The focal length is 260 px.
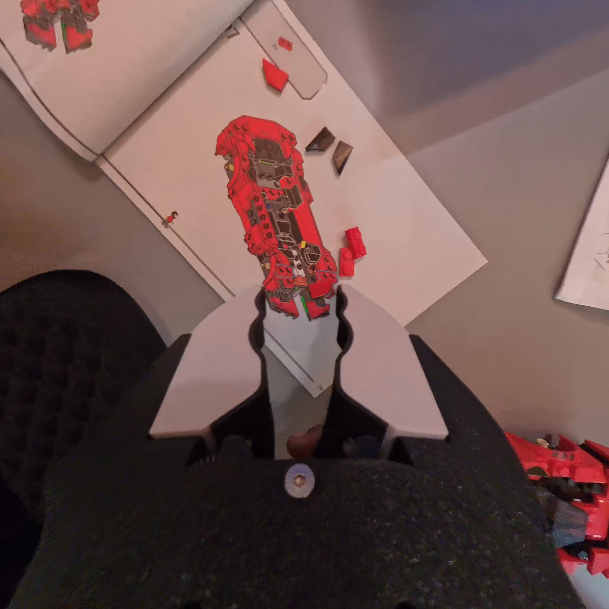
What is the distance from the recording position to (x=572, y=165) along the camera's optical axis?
133mm

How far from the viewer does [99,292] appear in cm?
14.5

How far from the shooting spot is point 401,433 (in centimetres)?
6.2

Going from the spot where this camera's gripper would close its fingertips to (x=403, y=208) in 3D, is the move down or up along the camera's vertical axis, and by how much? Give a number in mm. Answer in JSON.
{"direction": "up", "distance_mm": 43}

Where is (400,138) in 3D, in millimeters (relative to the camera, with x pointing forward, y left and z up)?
(135, -51, 88)

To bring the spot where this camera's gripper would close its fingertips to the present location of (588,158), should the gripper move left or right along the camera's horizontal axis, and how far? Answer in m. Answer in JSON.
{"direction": "right", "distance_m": 0.149}

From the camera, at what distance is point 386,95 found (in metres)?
0.132

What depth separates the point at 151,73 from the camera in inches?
4.85

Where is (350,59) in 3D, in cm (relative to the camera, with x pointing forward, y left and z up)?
(13.0, -2.3, 12.4)

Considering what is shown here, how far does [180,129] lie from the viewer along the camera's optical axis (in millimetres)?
137

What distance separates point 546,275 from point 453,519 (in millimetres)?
156

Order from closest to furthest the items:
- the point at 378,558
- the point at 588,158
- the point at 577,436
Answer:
the point at 378,558 < the point at 588,158 < the point at 577,436

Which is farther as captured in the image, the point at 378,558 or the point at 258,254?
the point at 258,254

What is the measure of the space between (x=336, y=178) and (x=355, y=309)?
0.258 feet

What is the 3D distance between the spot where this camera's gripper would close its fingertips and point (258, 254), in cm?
3.2

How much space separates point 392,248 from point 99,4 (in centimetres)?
17.6

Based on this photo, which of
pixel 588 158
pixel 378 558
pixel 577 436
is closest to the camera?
pixel 378 558

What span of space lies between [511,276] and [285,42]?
6.79 inches

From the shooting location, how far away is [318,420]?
0.163 meters

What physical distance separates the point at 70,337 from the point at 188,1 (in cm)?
17.5

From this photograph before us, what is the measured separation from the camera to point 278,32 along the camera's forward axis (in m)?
0.128

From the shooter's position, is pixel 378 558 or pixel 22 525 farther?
pixel 22 525

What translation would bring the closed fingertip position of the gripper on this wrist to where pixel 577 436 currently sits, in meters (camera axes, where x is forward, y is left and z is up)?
(0.013, -0.170, -0.091)

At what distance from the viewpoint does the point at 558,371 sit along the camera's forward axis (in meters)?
0.152

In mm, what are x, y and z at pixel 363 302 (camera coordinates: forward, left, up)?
(109, -25, 1)

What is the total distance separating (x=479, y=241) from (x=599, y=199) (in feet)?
0.200
